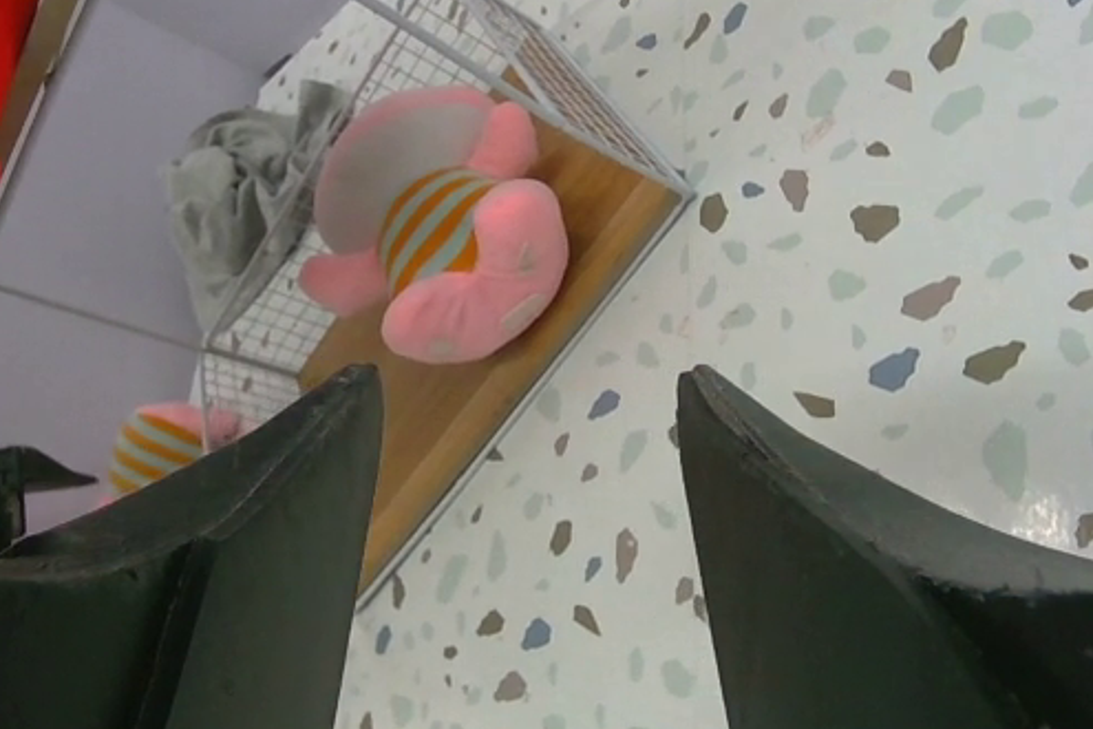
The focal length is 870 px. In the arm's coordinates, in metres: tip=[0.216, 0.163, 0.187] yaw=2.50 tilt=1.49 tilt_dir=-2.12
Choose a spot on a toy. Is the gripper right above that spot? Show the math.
Toy: at (433, 222)
Going straight down, the gripper lands at: (994, 559)
Offset right in the image ≈ -0.169 m
Offset up in the image ≈ 0.171 m
Image right, in the arm's axes = (cos(yaw), sin(yaw)) = (cos(2.50), sin(2.50)) = (-0.801, 0.598)
Image up, in the arm's axes = (-sin(yaw), cos(yaw)) = (-0.598, -0.801)
Move = offset right · image right + offset up · image up = -0.169 · (-0.801, 0.598) + 0.171 · (-0.598, -0.801) = (0.033, -0.238) m
New position = tip + move = (0.216, 0.163) + (0.033, -0.238) = (0.249, -0.075) m
Length of the move = √(0.033² + (-0.238)²) = 0.240 m
Lined up (within 0.02 m)? 0.240 ≥ 0.02, so no
